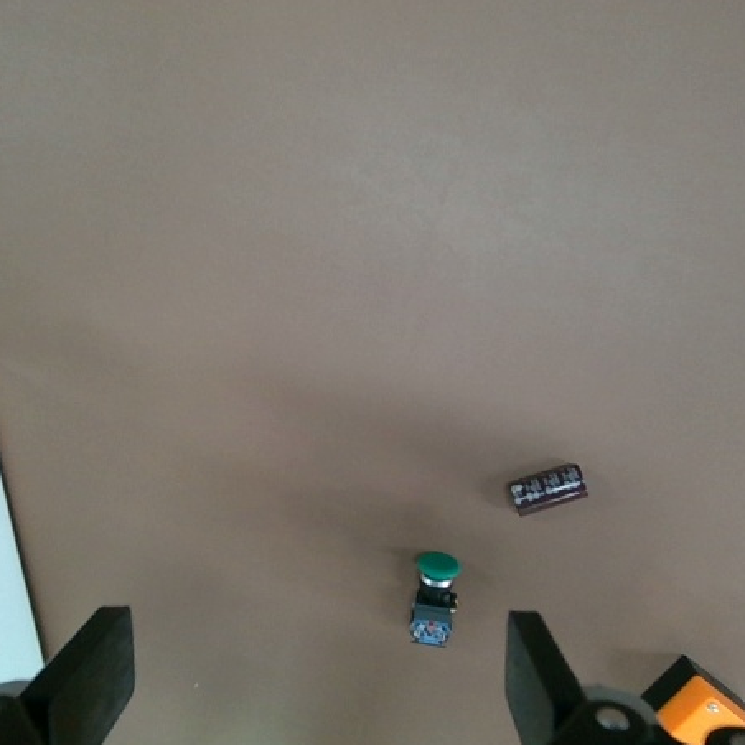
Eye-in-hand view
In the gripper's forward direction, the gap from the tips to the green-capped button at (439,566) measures 39 cm.
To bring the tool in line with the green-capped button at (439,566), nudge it right.
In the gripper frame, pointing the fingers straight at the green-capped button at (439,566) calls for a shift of 8 cm to the right and 14 cm down.
